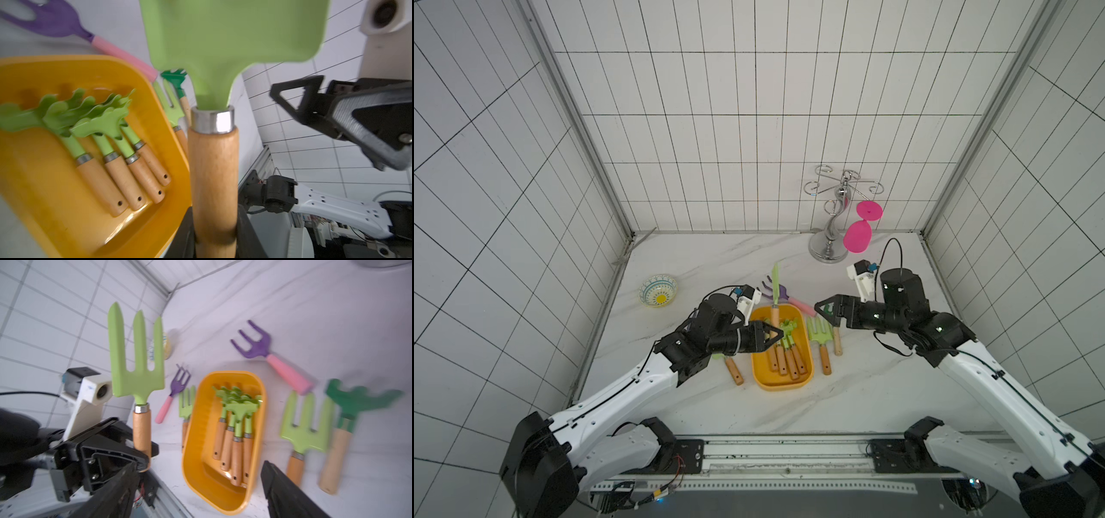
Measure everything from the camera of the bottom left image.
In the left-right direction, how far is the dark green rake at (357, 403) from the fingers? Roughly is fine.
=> 9 in right, approximately.
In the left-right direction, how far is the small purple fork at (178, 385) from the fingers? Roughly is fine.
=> 3 in left, approximately.
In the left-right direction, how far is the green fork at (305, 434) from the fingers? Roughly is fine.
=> 7 in right, approximately.
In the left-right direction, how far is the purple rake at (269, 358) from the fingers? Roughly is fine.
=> 6 in right, approximately.
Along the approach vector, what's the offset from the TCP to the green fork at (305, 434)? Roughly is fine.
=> 5 in in the pointing direction.
